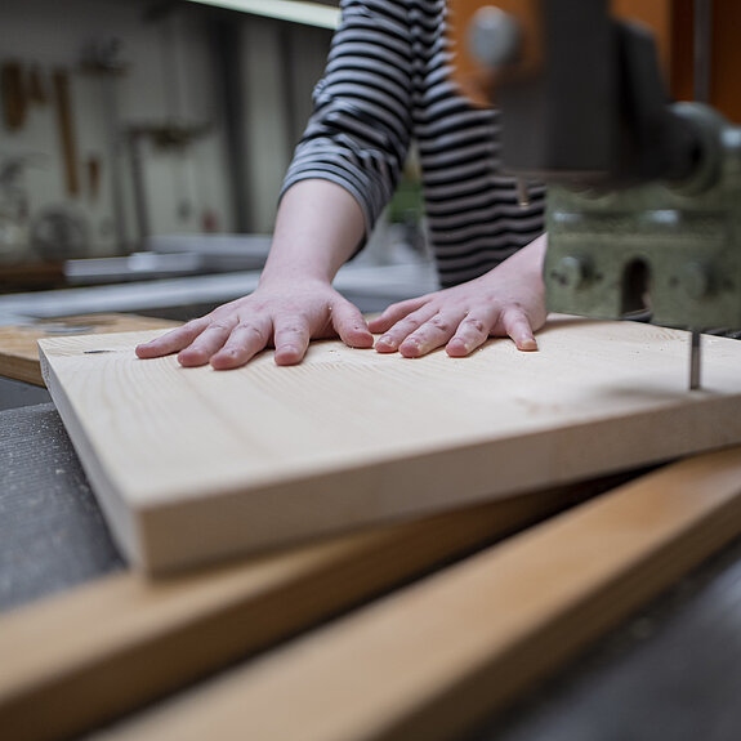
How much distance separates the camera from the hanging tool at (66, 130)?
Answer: Roughly 2.895 m.
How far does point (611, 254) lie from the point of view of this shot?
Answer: Roughly 0.895 m.
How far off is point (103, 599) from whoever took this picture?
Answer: Roughly 0.758 m.
